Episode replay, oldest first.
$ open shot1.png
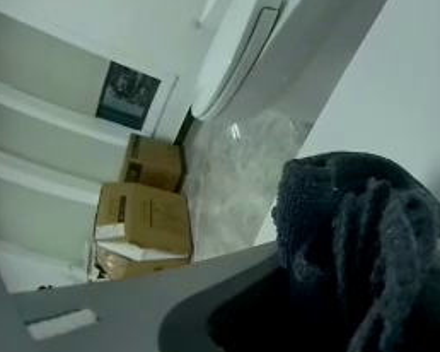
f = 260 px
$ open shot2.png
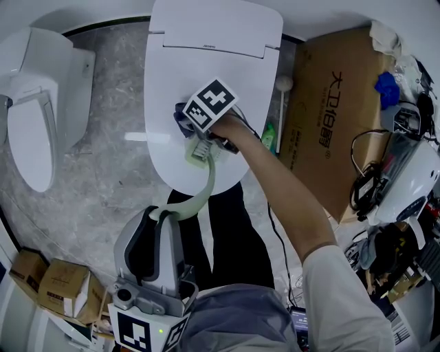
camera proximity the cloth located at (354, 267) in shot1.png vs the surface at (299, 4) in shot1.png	the cloth located at (354, 267) in shot1.png
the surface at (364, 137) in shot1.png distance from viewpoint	5.9 inches
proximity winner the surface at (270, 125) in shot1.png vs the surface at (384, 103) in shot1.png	the surface at (384, 103) in shot1.png
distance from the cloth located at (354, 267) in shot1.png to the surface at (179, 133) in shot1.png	111.0 inches
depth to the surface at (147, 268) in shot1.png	70.3 inches
